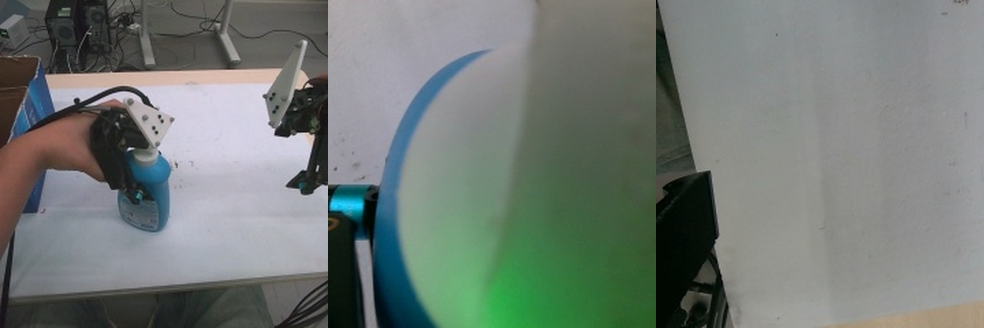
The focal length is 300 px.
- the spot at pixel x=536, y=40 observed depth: 24.1 centimetres
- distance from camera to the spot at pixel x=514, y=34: 24.4 centimetres
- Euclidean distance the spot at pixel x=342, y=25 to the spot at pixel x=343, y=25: 0.1 centimetres
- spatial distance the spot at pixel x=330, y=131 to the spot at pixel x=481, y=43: 13.7 centimetres
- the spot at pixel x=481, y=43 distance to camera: 23.9 centimetres
